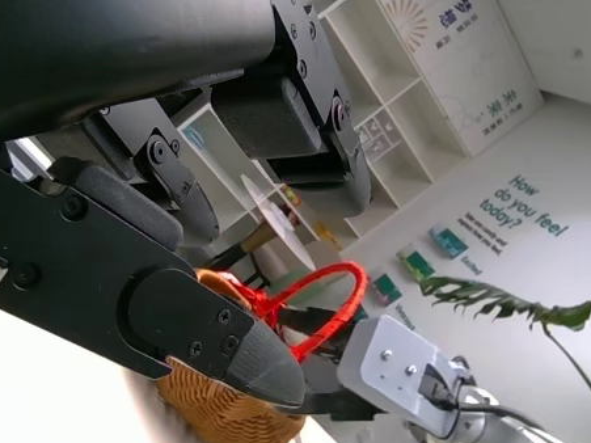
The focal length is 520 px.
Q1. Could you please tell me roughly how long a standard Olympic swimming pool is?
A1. 50 metres

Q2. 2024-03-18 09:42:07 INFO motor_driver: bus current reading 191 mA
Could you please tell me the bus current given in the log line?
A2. 191 mA

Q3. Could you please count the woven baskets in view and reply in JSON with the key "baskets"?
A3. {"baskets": 1}

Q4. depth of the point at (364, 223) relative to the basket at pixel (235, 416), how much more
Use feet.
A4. Approximately 11.9 ft

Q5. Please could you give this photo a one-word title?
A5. Gripper

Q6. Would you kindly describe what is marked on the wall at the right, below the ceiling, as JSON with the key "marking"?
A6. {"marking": "green lettering reading 'How do you feel today?'"}

